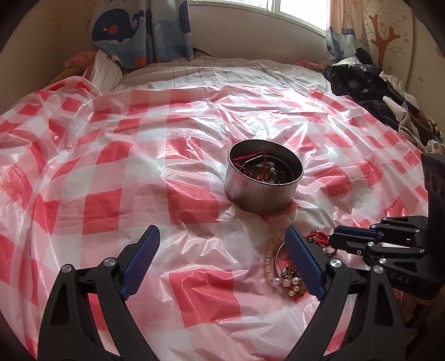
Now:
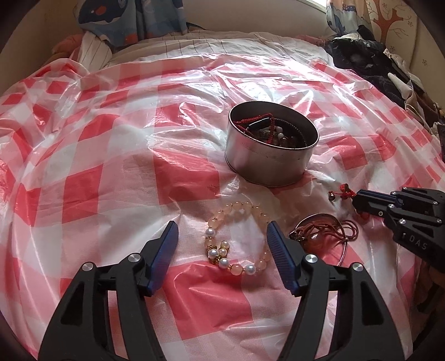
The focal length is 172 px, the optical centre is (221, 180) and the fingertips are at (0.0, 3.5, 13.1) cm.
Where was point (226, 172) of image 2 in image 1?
[224, 201]
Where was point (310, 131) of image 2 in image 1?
[297, 166]
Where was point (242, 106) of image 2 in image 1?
[240, 145]
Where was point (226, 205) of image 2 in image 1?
[224, 227]
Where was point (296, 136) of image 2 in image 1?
[285, 171]
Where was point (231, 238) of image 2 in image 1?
[226, 253]
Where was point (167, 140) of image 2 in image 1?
[176, 173]
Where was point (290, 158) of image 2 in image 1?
[276, 192]
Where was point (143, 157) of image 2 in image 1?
[158, 187]
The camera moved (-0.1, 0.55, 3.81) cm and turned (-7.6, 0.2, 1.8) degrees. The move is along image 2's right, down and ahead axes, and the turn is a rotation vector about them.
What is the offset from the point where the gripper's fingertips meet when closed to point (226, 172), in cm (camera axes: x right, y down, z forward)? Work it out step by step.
In image 1: (224, 201)
Lens distortion: small
Without the rotation = (224, 201) rotated by (7.6, -0.2, -1.8) degrees = (224, 178)
Disparity in y = 178 - 172 = 6 px, too small to triangulate
Estimated depth ~ 16.0 cm
Right of the camera = (x - centre x) * depth / focal length = (226 - 221) * 16.0 / 172 = 0.5 cm
Down from the camera = (y - centre y) * depth / focal length = (172 - 180) * 16.0 / 172 = -0.7 cm
From the fingertips = (right, down, depth) - fingertips = (0.5, -0.7, 16.0) - (0.0, 3.5, 13.1) = (0.5, -4.2, 2.9) cm
Would closing now pinch that exact spot? no
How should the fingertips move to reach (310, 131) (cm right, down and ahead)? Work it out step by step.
In image 1: (297, 166)
Lens distortion: too large to triangulate
Estimated depth ~ 16.6 cm
Right of the camera ~ 9.9 cm
Down from the camera ~ -5.5 cm
From the fingertips = (right, down, depth) - fingertips = (9.9, -5.5, 16.6) - (0.0, 3.5, 13.1) = (9.9, -9.0, 3.5) cm
Would closing now pinch that exact spot? no
